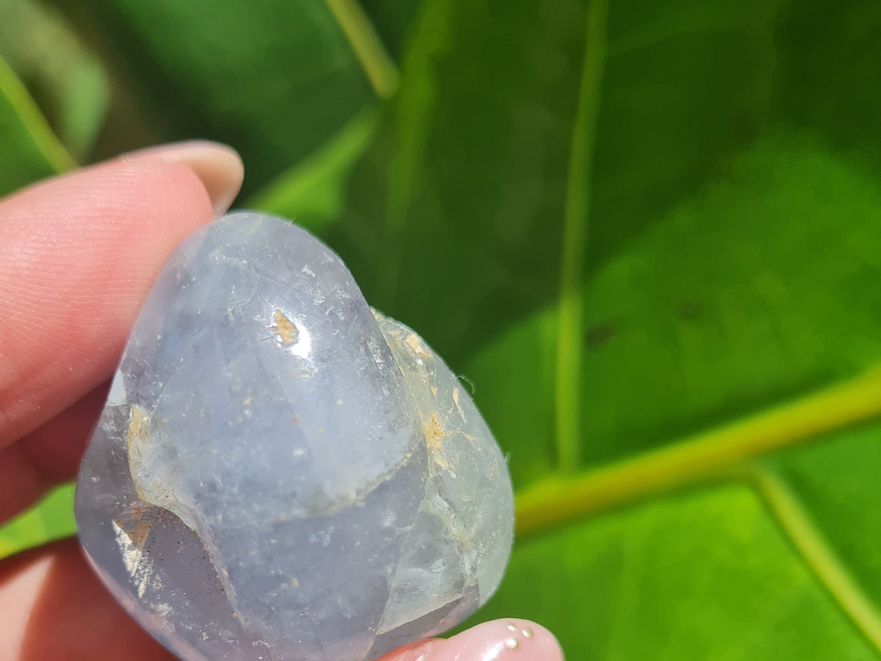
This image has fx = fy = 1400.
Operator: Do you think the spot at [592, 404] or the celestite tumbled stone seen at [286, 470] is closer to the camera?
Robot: The celestite tumbled stone seen at [286, 470].
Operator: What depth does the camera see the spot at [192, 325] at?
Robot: Approximately 10.1 centimetres.
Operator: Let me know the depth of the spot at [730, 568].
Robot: Approximately 12.2 centimetres.
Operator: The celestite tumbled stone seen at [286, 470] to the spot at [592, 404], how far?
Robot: Approximately 4.3 centimetres.
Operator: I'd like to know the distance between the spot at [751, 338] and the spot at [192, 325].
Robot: Approximately 5.0 centimetres.
